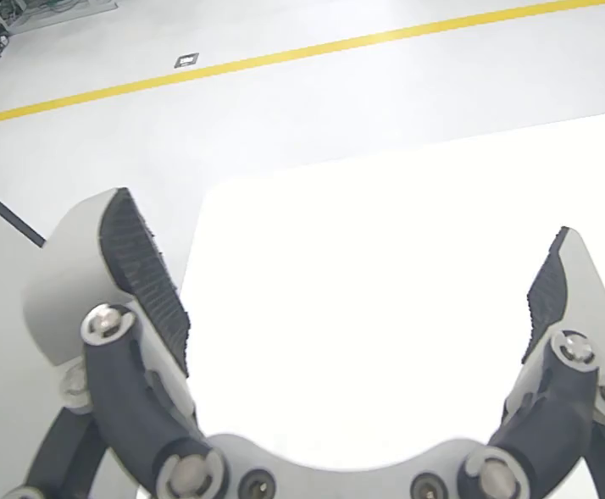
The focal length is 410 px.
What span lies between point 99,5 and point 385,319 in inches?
140.35

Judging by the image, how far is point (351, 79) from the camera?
1.687m

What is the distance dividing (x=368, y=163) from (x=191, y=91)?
5.869ft

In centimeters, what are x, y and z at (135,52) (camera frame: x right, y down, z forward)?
(-101.4, -118.6, 239.7)

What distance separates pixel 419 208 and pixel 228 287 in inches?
8.10

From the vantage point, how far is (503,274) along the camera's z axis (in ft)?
1.119

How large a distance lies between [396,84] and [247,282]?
1445 mm

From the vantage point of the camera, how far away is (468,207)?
0.387 metres

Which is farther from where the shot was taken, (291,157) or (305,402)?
(291,157)

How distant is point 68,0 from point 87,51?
1085 millimetres

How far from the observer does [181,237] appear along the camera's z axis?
146.1 cm

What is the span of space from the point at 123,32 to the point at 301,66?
4.978 ft

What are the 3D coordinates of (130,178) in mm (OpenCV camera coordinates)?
(-718, -297, 1723)

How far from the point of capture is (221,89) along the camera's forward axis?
1921 mm

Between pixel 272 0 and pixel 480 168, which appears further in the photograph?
pixel 272 0

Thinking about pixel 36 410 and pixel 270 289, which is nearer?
pixel 270 289

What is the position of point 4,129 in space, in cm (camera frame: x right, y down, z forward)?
(-165.3, -66.3, 226.6)

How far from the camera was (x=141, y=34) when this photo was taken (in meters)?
2.529

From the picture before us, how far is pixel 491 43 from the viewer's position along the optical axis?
5.174 ft

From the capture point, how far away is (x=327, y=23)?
6.603 feet

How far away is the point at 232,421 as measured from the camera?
0.335 meters

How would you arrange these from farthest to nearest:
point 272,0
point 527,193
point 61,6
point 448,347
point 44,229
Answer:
1. point 61,6
2. point 272,0
3. point 44,229
4. point 527,193
5. point 448,347

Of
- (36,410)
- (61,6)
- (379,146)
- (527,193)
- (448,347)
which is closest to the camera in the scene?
(448,347)
